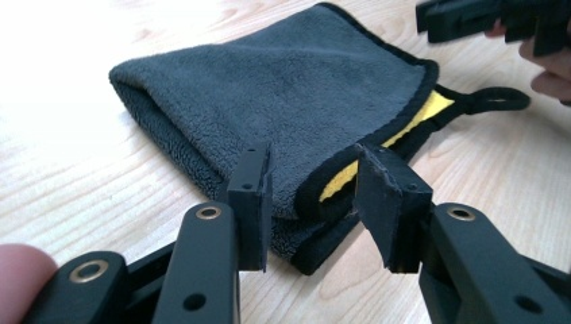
[request] From the camera's point of view, which is nearer: point (101, 112) or point (381, 299)?
[reply] point (381, 299)
[request] How far does point (405, 170) lie from the point of view of this shot? Answer in cm. Number only.
[reply] 8.5
[request] which one closer to camera, point (342, 174) or point (309, 196)?
[reply] point (309, 196)
[request] Q: distance between point (2, 238) and point (405, 170)? Answer in cm. Number only.
[reply] 15.5
